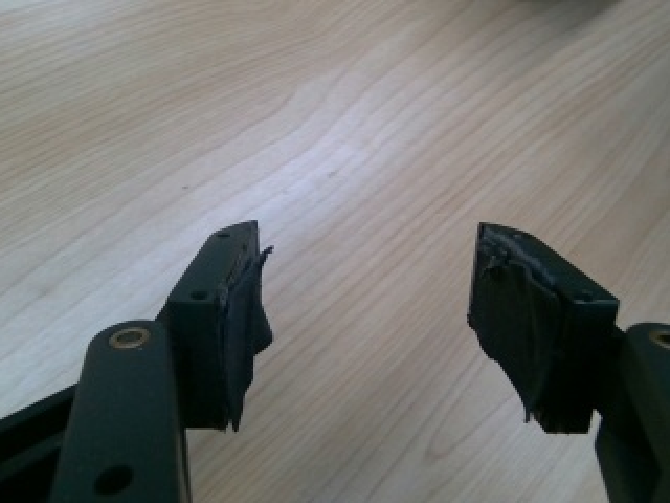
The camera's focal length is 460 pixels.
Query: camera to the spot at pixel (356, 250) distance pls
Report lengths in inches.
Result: 6.4
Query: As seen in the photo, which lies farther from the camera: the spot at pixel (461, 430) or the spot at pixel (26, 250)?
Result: spot at pixel (461, 430)
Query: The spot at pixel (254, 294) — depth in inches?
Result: 3.8
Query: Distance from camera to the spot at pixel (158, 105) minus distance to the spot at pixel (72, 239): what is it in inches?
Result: 0.8
